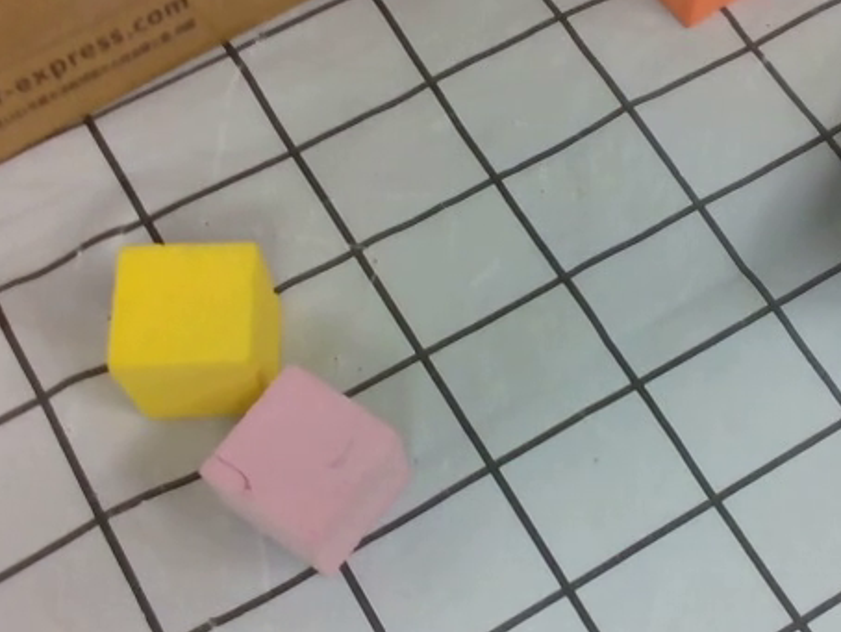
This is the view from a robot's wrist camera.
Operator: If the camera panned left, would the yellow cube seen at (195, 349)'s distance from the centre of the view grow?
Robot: No
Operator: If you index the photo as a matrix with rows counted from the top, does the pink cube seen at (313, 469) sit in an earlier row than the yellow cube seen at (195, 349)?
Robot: No
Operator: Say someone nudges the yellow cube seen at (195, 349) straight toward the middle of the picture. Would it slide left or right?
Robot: Right
